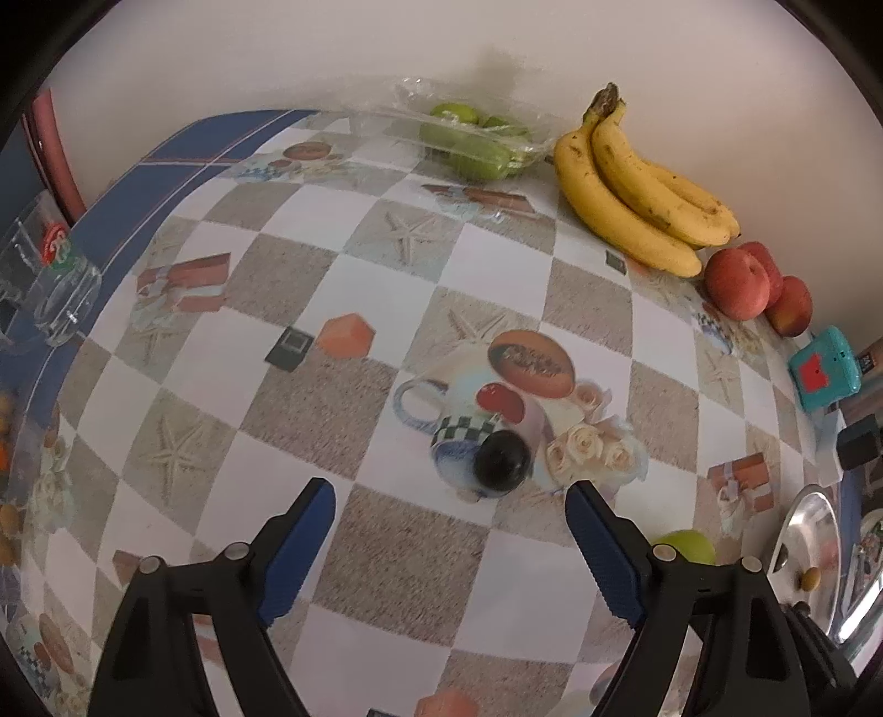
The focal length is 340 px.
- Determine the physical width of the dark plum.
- 0.028 meters
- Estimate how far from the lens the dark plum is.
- 0.138 meters
